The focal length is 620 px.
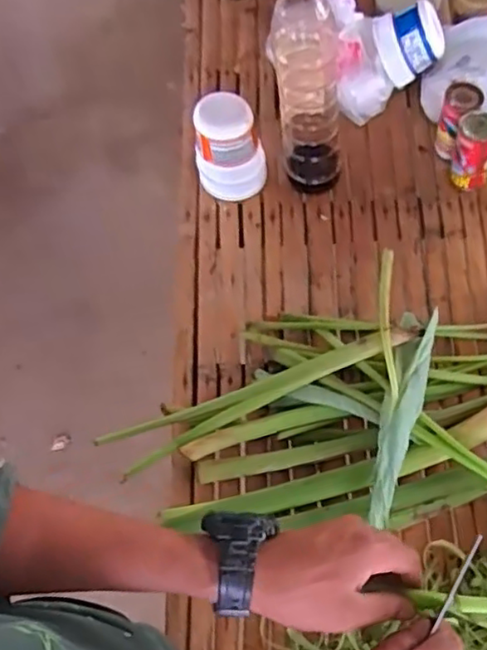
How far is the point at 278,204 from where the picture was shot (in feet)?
3.170

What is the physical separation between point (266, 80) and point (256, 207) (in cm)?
22.6

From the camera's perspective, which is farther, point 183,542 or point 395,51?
point 395,51

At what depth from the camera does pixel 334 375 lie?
771 millimetres

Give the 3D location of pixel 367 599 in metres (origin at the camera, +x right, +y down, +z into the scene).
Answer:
(0.085, 0.191, 0.396)

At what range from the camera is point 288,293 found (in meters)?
0.889

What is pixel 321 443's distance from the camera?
0.727 metres

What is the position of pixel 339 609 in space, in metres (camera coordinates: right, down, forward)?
(0.063, 0.192, 0.384)

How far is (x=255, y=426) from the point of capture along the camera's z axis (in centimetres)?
74.3

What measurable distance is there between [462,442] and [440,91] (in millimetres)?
550

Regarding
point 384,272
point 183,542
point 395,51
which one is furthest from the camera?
point 395,51

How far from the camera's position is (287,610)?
0.385 m

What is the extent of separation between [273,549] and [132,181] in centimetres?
173.7

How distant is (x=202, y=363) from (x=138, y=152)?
1344mm

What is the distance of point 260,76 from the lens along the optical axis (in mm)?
1095

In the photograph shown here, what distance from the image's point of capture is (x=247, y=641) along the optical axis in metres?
0.630

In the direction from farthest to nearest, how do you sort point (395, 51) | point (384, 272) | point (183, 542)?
point (395, 51), point (384, 272), point (183, 542)

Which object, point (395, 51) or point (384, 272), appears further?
point (395, 51)

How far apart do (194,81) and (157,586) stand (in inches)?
33.84

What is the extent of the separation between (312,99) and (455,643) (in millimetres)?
685

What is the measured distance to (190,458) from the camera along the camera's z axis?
2.385ft

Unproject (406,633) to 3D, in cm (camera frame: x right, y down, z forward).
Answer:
(11.6, 22.3, 40.1)
